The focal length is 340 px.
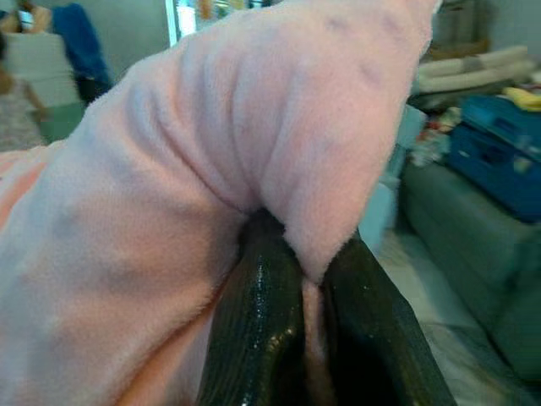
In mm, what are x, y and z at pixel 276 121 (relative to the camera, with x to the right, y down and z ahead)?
(1, -19, 80)

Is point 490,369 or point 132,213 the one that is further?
point 490,369

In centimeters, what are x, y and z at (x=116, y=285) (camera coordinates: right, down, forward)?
(-3.7, 2.0, 8.3)

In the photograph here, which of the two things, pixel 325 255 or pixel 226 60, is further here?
pixel 226 60

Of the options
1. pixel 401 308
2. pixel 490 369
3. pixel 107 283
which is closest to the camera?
pixel 401 308

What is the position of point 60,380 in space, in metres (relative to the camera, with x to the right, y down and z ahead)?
(-0.049, 0.041, 0.080)

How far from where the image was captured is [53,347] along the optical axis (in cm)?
8.0

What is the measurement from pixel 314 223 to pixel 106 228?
0.170 feet

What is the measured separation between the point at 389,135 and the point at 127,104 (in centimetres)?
7.5

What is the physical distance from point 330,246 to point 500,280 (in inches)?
44.62

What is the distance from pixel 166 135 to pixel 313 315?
0.199ft

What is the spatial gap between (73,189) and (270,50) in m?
0.06

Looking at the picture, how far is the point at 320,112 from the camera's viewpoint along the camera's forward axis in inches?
2.95

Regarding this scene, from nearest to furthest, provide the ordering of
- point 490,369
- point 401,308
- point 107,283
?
point 401,308 → point 107,283 → point 490,369

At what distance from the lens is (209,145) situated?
91 millimetres

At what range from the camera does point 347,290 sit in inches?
2.51

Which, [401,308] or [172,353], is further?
[172,353]

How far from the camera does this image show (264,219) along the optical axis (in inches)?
3.41

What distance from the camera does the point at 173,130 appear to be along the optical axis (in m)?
0.09

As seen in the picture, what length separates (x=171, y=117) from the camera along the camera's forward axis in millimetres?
93

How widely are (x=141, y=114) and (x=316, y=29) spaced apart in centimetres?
5.3

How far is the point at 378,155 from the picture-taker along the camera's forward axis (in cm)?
7.4

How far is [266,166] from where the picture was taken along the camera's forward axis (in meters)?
0.08
